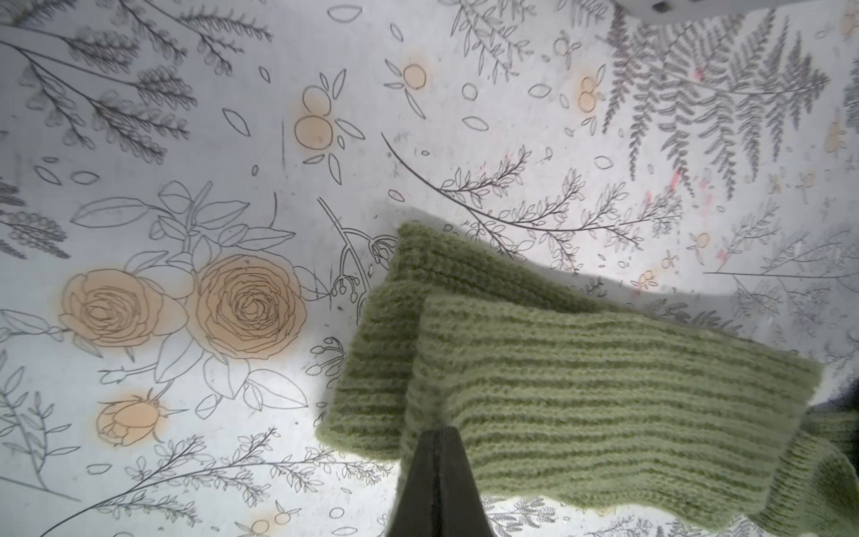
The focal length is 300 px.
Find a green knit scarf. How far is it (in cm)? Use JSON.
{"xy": [604, 407], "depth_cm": 14.2}
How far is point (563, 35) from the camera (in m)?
0.126
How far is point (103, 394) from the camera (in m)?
0.106
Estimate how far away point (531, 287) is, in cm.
13.8
